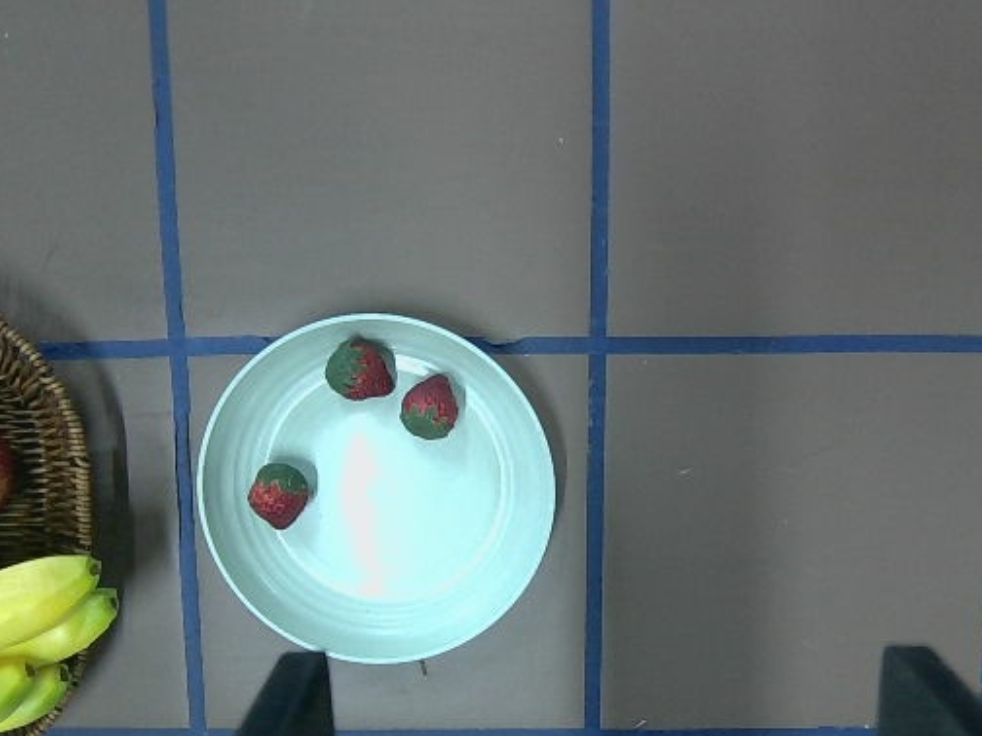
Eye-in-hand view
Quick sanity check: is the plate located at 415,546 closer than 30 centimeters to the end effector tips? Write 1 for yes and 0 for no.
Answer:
0
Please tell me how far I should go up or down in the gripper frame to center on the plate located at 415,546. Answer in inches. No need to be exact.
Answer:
down: 4
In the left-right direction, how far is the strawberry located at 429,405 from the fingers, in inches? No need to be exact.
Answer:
left: 3
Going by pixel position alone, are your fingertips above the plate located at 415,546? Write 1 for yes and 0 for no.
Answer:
0
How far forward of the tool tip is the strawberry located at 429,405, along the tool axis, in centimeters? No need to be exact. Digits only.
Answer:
34
